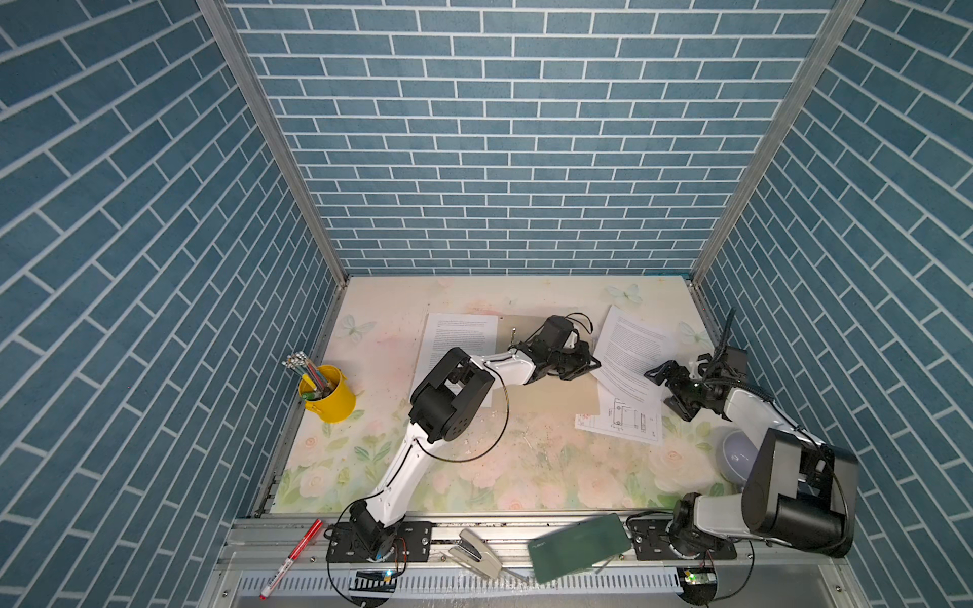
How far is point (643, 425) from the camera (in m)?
0.919
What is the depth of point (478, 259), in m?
1.228
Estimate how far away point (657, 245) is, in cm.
118.8
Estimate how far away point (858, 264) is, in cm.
70.2
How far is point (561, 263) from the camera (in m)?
1.248
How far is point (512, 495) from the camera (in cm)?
81.0
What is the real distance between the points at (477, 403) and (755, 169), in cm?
93.3
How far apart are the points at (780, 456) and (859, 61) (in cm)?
77.4
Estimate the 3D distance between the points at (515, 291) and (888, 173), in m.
0.864
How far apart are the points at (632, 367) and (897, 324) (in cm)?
52.2
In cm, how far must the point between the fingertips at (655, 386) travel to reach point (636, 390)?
6.6
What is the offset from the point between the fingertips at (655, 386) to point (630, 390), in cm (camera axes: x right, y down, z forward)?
-4.2, 2.2, 5.7
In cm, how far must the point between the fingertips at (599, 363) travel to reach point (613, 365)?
8.1
